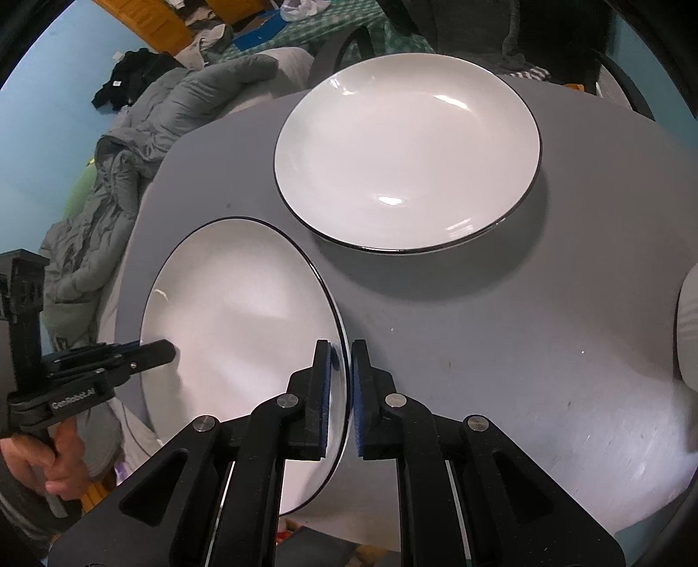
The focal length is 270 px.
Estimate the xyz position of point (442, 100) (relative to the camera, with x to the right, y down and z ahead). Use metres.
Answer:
(0.076, -0.133, 0.153)

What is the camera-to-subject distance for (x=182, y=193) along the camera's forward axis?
26.1 cm

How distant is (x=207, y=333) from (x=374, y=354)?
0.116 meters

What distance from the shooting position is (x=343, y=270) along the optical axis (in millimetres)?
169

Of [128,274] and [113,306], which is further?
[113,306]

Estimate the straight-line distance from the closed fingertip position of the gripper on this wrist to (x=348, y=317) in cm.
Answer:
3.6

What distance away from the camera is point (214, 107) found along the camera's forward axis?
67.9 centimetres

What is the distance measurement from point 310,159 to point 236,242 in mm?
75

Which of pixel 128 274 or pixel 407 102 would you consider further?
pixel 128 274

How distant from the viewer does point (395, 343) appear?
14.8cm

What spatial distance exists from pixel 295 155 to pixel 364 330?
0.402 ft

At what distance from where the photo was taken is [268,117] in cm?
23.8

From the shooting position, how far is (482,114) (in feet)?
0.444

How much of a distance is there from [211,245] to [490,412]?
195mm

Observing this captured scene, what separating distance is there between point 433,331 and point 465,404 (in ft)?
0.152

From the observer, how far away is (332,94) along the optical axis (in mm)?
171

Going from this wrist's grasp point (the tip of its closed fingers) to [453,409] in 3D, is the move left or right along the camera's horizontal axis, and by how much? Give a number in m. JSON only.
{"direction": "right", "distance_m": 0.063}

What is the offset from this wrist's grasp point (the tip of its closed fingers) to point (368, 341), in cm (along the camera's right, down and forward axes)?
(1.7, -0.2, 2.4)

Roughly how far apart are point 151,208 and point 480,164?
1.201ft

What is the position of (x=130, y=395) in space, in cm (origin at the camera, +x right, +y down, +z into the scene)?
(-24.9, 13.7, 22.8)

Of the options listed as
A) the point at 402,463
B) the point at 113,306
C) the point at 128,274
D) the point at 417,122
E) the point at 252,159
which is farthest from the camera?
the point at 113,306

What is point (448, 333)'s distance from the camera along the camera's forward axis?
13.8cm

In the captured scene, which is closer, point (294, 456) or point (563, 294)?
point (294, 456)

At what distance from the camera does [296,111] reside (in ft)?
0.553

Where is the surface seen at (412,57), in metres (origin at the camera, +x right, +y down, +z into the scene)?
(0.058, -0.175, 0.149)

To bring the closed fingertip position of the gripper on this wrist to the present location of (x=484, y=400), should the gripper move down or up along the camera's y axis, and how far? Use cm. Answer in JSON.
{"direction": "down", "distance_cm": 2.9}

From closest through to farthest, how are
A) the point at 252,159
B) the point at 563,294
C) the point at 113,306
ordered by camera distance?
the point at 563,294
the point at 252,159
the point at 113,306
